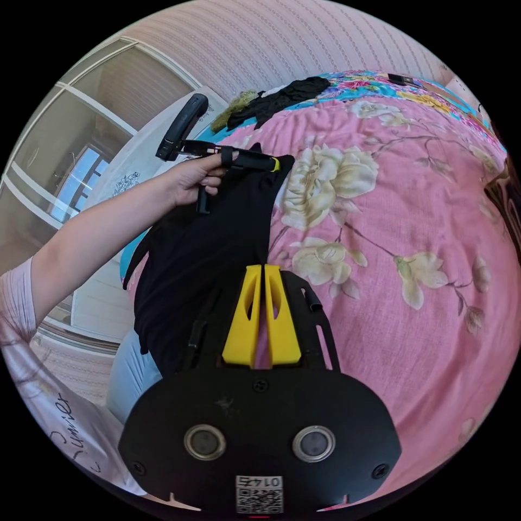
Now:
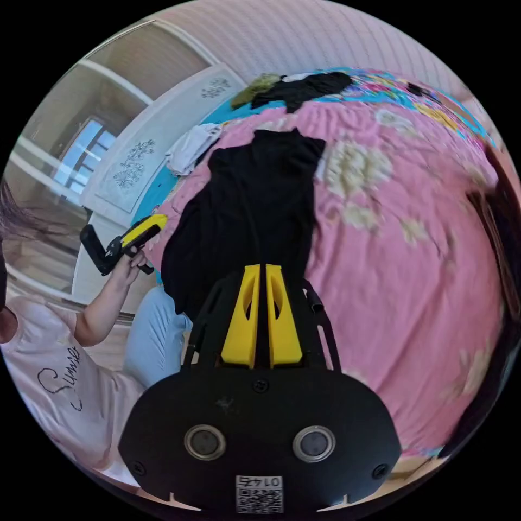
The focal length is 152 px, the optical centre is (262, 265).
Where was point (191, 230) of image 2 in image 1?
[151, 278]
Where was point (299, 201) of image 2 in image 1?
[243, 243]
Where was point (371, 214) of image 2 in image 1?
[345, 256]
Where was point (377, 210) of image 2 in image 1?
[357, 247]
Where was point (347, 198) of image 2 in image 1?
[309, 230]
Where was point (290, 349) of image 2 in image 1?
on the gripper
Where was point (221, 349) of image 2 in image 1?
on the gripper
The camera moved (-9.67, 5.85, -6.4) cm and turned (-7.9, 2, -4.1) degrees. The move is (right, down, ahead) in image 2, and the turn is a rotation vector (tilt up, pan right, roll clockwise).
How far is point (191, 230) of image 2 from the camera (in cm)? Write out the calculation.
In image 1: (151, 278)
Lens distortion: too large to triangulate
Depth ≈ 36.9 cm
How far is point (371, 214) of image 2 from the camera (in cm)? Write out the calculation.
In image 1: (345, 256)
Lens distortion: too large to triangulate
Depth ≈ 19.4 cm
